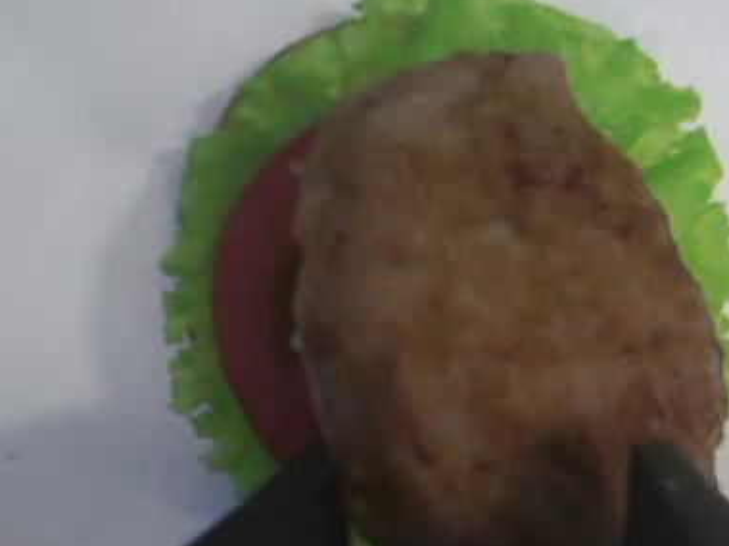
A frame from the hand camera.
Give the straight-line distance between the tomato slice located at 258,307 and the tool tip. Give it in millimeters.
Close to 62 millimeters.

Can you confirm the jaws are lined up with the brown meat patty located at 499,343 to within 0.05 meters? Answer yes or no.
yes

